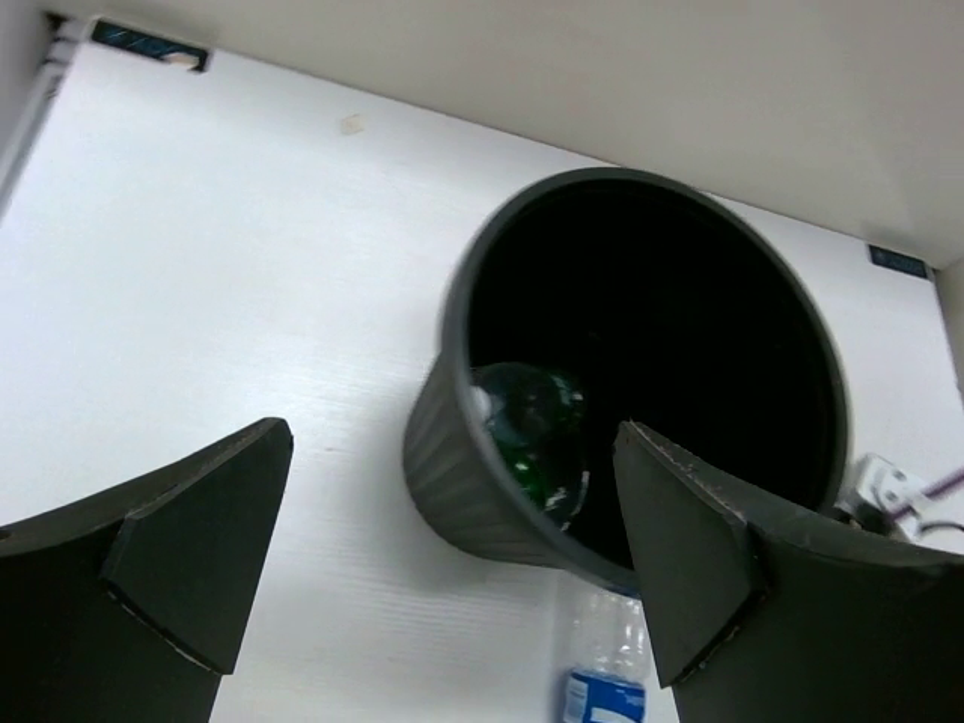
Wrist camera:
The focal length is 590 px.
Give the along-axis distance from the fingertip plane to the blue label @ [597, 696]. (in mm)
10 mm
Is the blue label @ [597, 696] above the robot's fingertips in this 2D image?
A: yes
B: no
B
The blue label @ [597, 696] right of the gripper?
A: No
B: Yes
B
